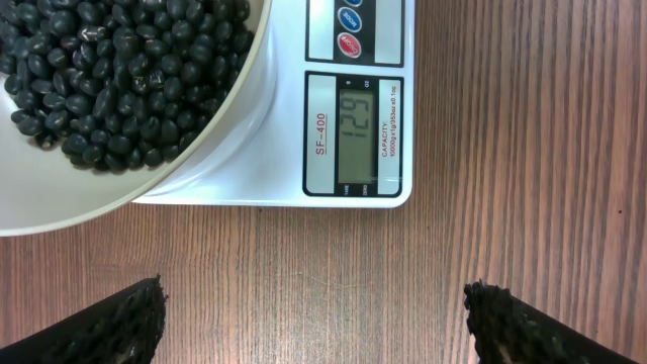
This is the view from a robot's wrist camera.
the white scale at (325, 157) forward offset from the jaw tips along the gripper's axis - 4 inches
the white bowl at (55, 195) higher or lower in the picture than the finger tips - higher
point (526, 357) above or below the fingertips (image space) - below
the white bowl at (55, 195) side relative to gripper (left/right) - left
